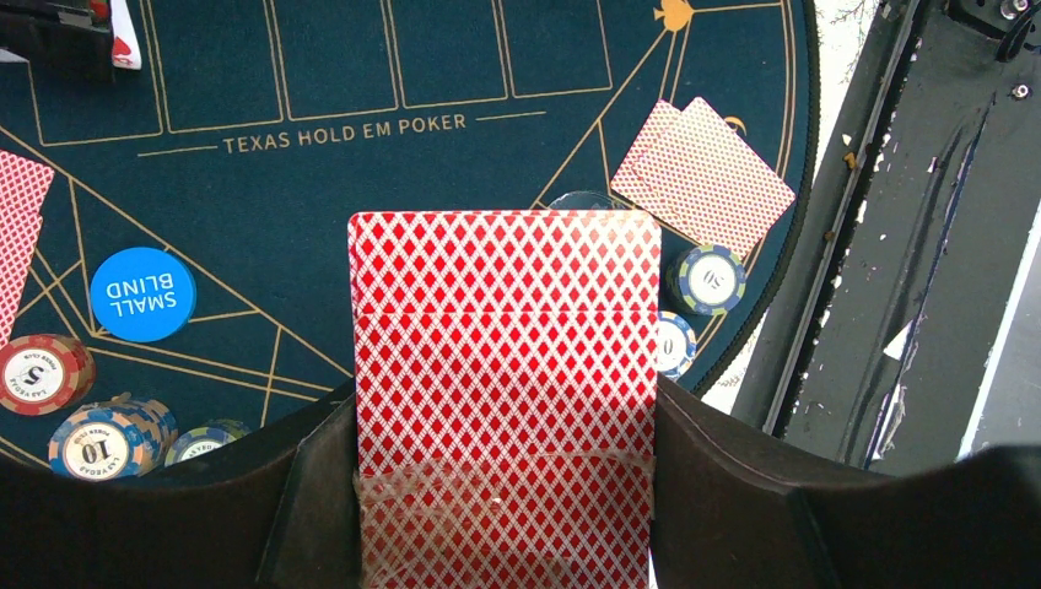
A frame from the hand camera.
Q1. Is the blue disc located at column 143, row 285 small enough across to fit a 0.12 meters opening?
A1. yes

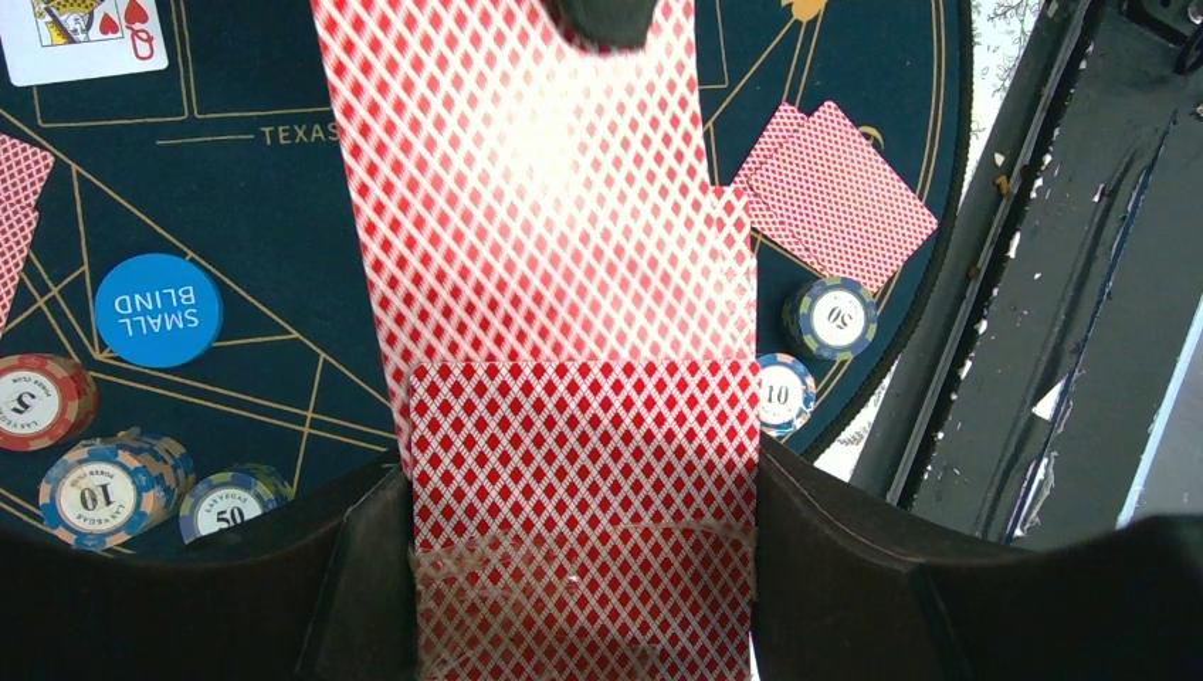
Q2. Is the blue small-blind disc located at column 156, row 294 small enough across to fit a 0.1 meters opening?
A2. yes

